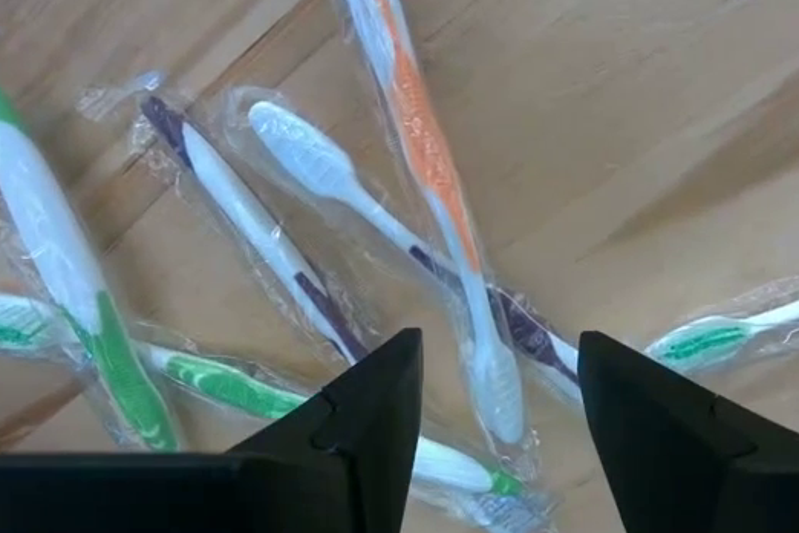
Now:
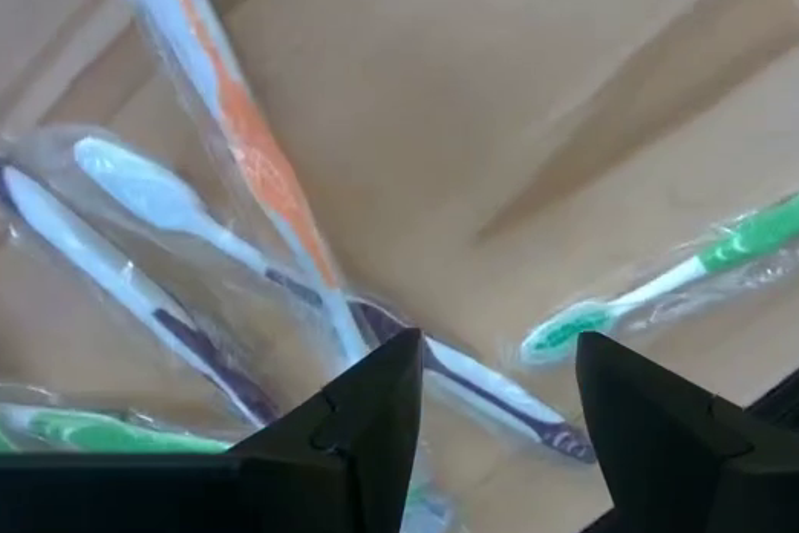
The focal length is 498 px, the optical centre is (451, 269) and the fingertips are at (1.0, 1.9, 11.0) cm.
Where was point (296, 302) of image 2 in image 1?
[434, 282]
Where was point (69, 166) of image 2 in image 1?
[244, 126]
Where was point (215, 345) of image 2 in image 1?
[344, 314]
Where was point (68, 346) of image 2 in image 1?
[209, 297]
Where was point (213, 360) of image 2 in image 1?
[341, 329]
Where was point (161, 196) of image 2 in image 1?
[322, 164]
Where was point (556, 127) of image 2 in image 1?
[704, 139]
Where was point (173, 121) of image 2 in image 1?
[344, 90]
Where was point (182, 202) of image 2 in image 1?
[342, 172]
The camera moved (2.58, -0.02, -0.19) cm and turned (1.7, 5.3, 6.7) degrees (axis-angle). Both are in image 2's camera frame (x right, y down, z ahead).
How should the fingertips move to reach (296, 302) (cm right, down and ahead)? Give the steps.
Match in image 1: (434, 282)
Lens distortion: small
Without the rotation = (434, 282) rotated by (-1.7, -5.3, -6.7) degrees = (390, 302)
Disparity in x = 390 - 296 = 94 px
Pixels from centre = 390 - 451 = -61 px
Depth = (focal length × move right - pixels from centre × move ahead) / disparity = (498 × 2.58 - (-61) × (-0.19)) / 94 = (1284.84 - 11.59) / 94 = 1273.25 / 94 = 13.5 cm
Right of the camera = (x - centre x) × depth / focal length = (296 - 451) × 13.5 / 498 = -4.2 cm
Down from the camera = (y - centre y) × depth / focal length = (302 - 269) × 13.5 / 498 = 0.9 cm
Offset = (right, down, depth) - fingertips = (-4.2, 0.9, 13.5) - (1.0, 1.9, 11.0) = (-5.2, -1.0, 2.5) cm
Between the fingers? no
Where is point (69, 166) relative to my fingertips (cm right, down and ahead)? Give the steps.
Match in image 1: (244, 126)
Lens distortion: small
Without the rotation = (244, 126) rotated by (-1.7, -5.3, -6.7) degrees = (174, 164)
Disparity in x = 174 - 69 = 105 px
Pixels from centre = 174 - 451 = -277 px
Depth = (focal length × move right - pixels from centre × move ahead) / disparity = (498 × 2.58 - (-277) × (-0.19)) / 105 = (1284.84 - 52.63) / 105 = 1232.21 / 105 = 11.7 cm
Right of the camera = (x - centre x) × depth / focal length = (69 - 451) × 11.7 / 498 = -9.0 cm
Down from the camera = (y - centre y) × depth / focal length = (166 - 269) × 11.7 / 498 = -2.4 cm
Offset = (right, down, depth) - fingertips = (-9.0, -2.4, 11.7) - (1.0, 1.9, 11.0) = (-10.0, -4.3, 0.7) cm
Between the fingers? no
